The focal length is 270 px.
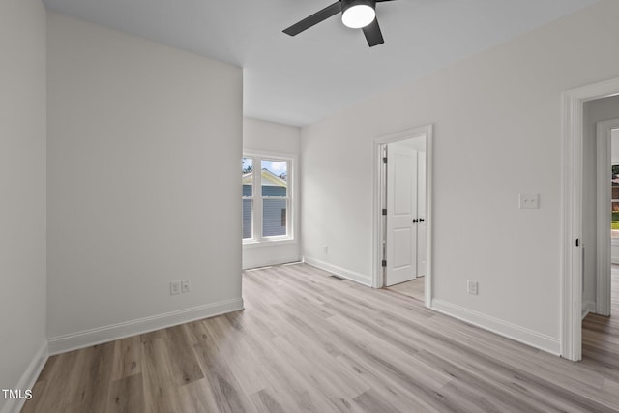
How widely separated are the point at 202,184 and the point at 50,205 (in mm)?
1155

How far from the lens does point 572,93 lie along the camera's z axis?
2.06m

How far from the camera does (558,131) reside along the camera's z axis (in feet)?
7.04

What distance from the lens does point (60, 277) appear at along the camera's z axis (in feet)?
7.13

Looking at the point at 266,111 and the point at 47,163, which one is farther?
the point at 266,111

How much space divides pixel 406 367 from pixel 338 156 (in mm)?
3132

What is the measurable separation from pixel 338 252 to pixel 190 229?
2.45 metres

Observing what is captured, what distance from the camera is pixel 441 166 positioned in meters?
2.96

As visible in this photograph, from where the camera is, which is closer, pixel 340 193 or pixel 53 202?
pixel 53 202

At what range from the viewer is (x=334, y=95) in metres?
3.74

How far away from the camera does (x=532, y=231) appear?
230 centimetres

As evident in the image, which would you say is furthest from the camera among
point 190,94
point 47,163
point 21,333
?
point 190,94

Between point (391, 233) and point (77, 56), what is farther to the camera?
point (391, 233)

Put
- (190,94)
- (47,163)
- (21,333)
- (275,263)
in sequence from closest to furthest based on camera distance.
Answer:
(21,333) → (47,163) → (190,94) → (275,263)

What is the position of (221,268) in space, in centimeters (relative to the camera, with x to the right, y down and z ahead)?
(-94, 66, 292)

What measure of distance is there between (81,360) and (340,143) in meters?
3.85

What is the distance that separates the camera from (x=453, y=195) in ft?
9.37

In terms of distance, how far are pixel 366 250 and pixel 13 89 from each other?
12.2 ft

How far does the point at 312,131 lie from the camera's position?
4.98m

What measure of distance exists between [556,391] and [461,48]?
2769 mm

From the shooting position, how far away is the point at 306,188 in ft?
16.9

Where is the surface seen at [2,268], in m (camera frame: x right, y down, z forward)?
(-1.60, 0.32, 1.43)

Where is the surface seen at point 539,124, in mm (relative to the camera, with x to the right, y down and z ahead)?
(1883, -674, 2254)
